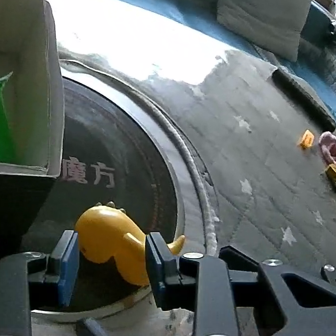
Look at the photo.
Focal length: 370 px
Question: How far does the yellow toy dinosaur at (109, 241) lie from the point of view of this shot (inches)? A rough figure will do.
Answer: 9 in

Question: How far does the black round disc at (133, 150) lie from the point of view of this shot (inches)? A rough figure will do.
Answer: 13 in

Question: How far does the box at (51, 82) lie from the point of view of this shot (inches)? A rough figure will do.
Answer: 8 in

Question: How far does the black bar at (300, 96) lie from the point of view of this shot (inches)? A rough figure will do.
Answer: 26 in

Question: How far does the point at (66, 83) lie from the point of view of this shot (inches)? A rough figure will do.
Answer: 13 in

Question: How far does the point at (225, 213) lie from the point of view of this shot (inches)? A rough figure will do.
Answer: 13 in

